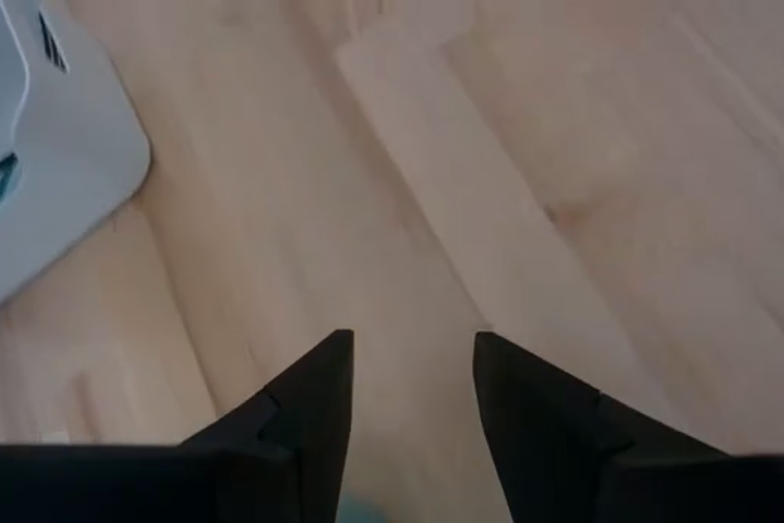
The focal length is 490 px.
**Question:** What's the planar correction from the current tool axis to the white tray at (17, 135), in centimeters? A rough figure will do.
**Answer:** left: 17cm, then up: 4cm

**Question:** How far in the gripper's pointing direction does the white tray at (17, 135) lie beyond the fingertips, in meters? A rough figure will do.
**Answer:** ~0.12m

